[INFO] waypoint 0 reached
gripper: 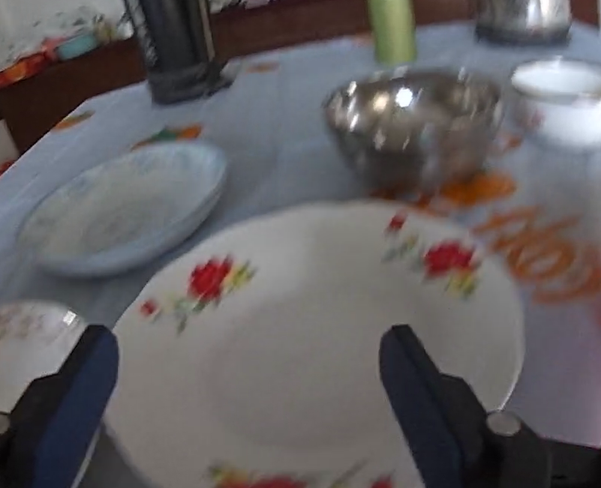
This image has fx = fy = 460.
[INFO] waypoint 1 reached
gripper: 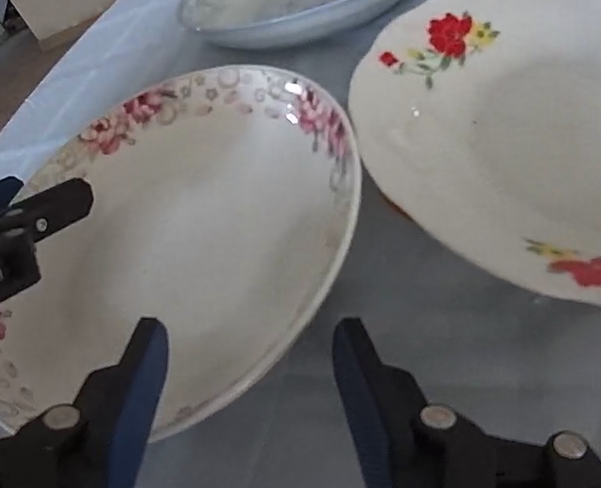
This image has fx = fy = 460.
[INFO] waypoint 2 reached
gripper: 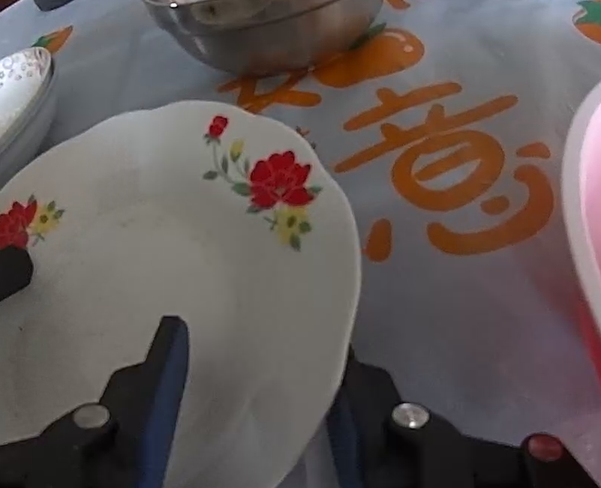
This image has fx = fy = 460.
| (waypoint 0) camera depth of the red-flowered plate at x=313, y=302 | 0.235 m |
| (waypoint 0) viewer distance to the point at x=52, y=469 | 0.066 m |
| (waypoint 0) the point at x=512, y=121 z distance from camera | 0.370 m |
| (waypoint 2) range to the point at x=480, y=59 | 0.189 m |
